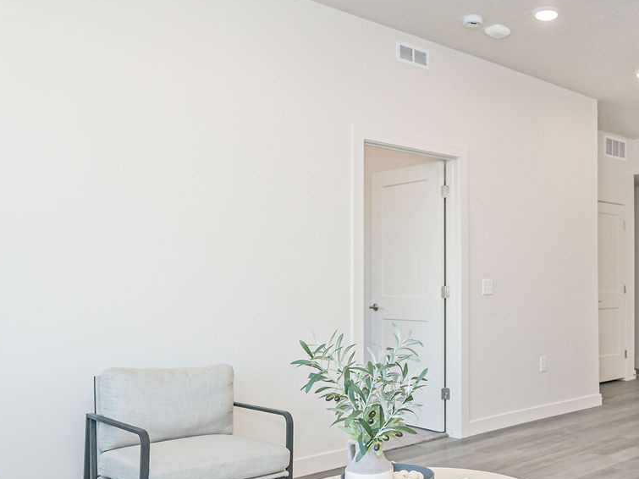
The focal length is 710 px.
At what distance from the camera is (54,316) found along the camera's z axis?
141 inches

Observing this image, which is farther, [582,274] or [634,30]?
[582,274]

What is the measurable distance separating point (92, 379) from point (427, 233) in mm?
2564

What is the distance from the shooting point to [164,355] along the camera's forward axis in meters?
3.84

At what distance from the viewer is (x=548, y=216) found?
18.5ft

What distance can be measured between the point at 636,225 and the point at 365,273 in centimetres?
490

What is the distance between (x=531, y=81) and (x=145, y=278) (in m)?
3.44

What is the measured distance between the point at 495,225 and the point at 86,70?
2.92 metres

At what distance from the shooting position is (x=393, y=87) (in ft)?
15.7

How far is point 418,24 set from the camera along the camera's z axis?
4.67 meters

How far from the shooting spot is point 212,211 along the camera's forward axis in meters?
4.03

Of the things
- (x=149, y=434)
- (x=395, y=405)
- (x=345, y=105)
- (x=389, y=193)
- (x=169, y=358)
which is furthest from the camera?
(x=389, y=193)

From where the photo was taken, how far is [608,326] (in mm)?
7217

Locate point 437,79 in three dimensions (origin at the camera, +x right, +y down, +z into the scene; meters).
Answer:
(0.86, -1.13, 5.00)

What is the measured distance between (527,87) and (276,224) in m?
2.59

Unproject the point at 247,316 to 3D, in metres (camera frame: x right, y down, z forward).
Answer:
(-0.35, 0.43, 4.10)

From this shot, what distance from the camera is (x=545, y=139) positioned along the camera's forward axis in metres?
5.66

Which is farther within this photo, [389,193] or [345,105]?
[389,193]

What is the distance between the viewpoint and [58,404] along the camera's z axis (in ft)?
11.7

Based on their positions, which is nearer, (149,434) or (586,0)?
(149,434)

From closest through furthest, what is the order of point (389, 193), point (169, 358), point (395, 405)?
point (395, 405) → point (169, 358) → point (389, 193)

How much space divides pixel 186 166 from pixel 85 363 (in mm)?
1092

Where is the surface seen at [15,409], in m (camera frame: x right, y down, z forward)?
(-1.28, 0.76, 3.47)
